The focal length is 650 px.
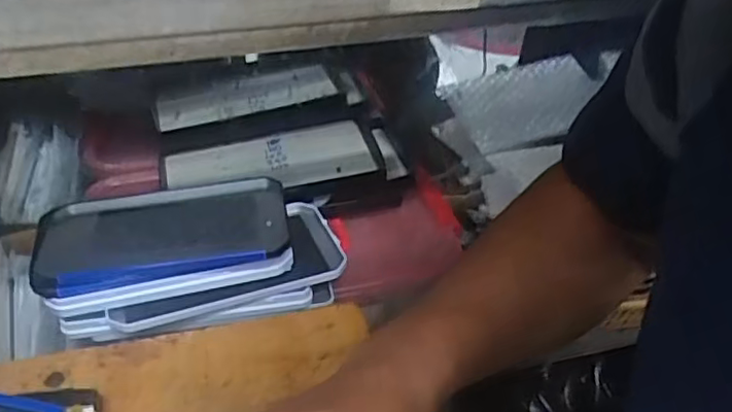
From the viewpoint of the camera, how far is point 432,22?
35.1cm

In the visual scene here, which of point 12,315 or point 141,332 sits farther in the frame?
point 12,315

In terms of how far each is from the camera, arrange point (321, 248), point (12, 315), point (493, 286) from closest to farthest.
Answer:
1. point (493, 286)
2. point (321, 248)
3. point (12, 315)

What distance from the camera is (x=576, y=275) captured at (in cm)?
40.0

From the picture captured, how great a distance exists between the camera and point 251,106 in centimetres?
64.7

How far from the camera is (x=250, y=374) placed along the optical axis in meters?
0.402

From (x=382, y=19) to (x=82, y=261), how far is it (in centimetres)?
24.9

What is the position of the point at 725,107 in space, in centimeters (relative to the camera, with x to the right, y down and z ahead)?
(13.7, -3.7, 26.6)

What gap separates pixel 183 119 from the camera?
61.2cm

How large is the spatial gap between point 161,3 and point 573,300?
11.03 inches

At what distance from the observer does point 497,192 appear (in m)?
0.692

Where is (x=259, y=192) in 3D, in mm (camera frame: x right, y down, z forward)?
(-83, -10, 504)

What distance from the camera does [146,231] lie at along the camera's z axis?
0.453 m

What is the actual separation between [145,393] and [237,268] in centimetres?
10.7

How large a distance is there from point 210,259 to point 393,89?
35.7 centimetres

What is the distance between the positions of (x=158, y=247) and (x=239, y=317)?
0.077m

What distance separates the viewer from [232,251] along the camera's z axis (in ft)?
1.427

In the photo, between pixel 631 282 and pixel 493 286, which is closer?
pixel 493 286

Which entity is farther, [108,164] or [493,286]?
[108,164]

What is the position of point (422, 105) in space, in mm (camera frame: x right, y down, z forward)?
(62, -112, 766)

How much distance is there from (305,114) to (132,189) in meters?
0.175

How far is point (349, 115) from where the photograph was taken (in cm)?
63.4

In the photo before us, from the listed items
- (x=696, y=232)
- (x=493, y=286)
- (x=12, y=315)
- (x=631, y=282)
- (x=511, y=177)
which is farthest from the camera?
(x=511, y=177)
